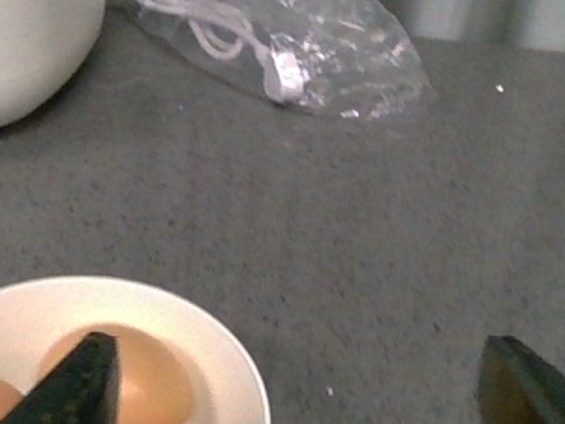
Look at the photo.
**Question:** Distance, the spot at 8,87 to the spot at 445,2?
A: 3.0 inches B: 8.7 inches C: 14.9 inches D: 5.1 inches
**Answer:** C

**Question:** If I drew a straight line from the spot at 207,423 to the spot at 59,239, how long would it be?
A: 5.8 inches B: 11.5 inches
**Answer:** A

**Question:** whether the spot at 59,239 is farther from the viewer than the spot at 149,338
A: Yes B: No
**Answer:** A

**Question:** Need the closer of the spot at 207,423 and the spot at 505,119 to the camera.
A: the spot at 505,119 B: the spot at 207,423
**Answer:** B

